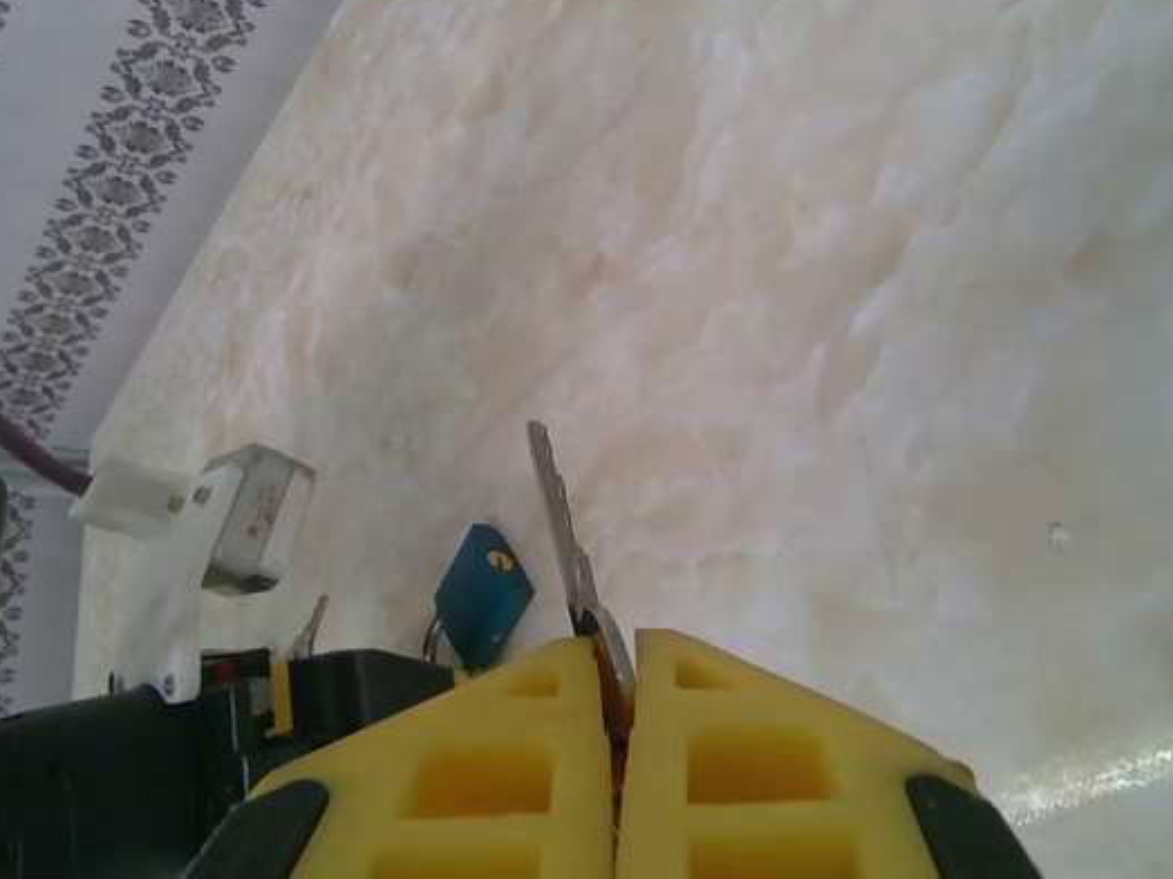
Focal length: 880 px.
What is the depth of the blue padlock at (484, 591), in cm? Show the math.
True size ≈ 4.4 cm
Edges: (454, 648), (510, 546)
Size in the image = √((510 − 454)² + (648 − 546)²) = 116 px
Depth = focal length × true size / size in the image = 880 × 4.4 / 116 = 33.4 cm
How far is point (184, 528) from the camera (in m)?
0.270
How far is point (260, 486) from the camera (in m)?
0.277
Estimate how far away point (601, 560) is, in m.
0.284
